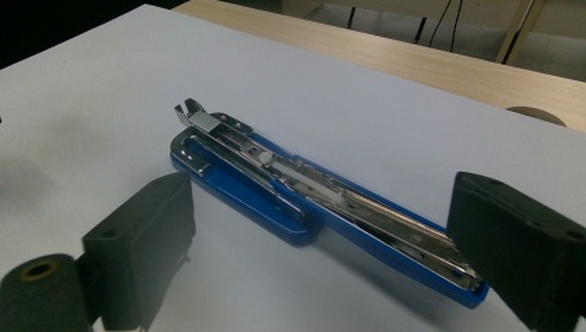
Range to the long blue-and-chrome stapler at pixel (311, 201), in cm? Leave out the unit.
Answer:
15.9
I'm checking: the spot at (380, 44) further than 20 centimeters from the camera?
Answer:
Yes.
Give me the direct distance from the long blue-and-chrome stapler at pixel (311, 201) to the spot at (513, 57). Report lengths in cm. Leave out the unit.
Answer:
138.3
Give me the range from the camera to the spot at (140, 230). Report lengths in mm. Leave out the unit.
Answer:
64
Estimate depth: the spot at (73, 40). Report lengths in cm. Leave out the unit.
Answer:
42.3
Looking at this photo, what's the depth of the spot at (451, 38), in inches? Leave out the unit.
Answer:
59.7
